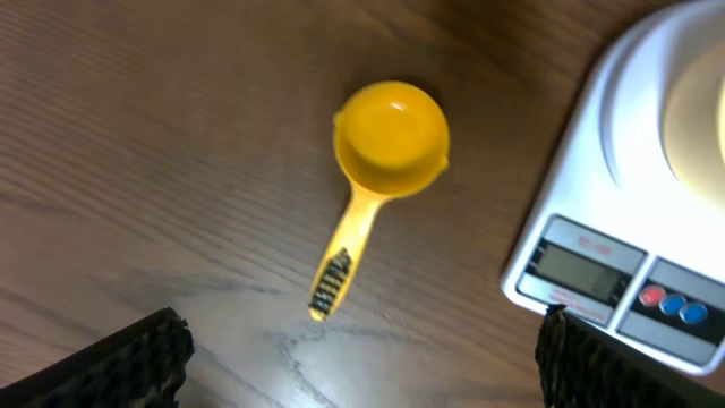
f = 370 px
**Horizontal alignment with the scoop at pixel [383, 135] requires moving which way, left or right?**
Right

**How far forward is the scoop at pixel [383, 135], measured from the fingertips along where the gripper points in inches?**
About 6.3 in

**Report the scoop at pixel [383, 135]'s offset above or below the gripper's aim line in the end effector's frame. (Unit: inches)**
Up by 0.3 in

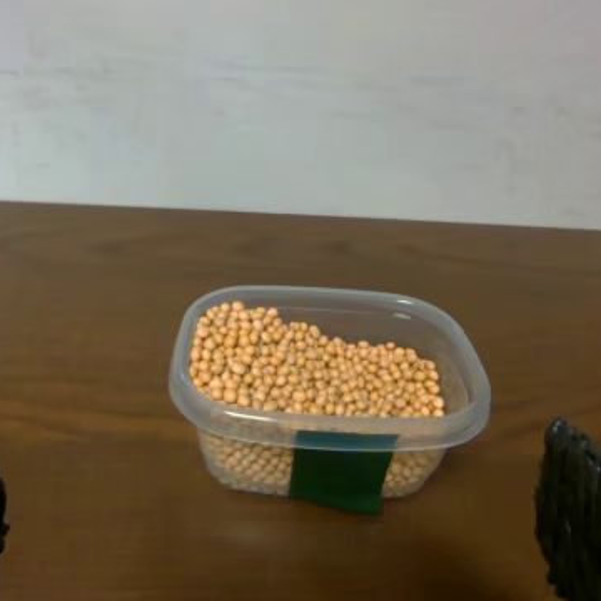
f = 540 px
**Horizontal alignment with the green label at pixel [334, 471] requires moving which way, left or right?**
Right

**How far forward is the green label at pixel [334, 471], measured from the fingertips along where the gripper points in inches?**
About 5.3 in

